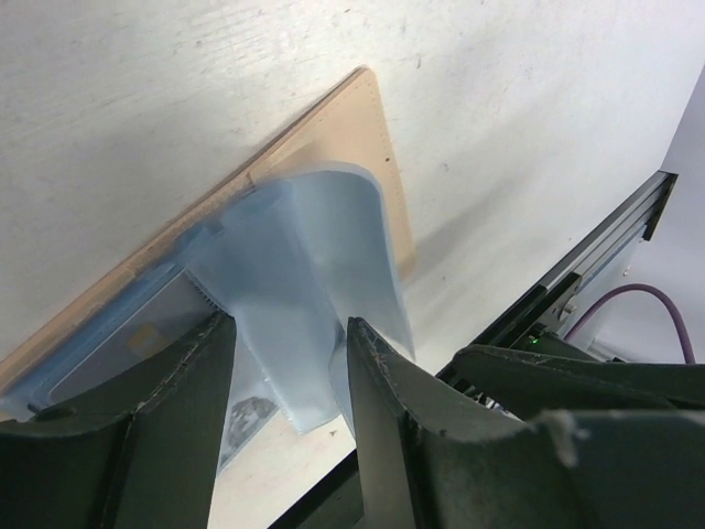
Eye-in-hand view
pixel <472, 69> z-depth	20.6 cm
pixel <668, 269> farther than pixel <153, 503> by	56.6 cm
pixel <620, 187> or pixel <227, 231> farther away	pixel <620, 187>
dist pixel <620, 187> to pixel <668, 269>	24.8 cm
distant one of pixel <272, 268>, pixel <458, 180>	pixel <458, 180>
